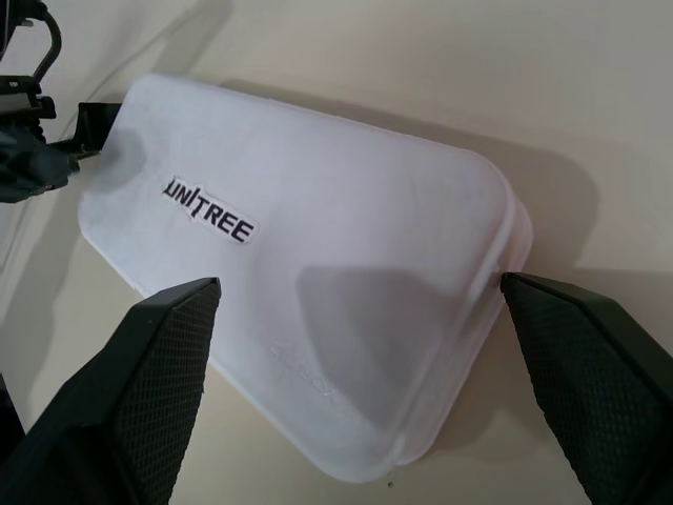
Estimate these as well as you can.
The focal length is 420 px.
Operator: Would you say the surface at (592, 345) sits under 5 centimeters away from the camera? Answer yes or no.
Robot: no
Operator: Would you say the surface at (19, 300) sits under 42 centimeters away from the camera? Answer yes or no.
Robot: yes
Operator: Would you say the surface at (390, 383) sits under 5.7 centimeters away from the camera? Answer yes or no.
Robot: no
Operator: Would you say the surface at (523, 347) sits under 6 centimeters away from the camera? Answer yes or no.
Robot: no
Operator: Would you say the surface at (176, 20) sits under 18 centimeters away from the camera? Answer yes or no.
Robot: no
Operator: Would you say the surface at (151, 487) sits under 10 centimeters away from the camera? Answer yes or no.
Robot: yes
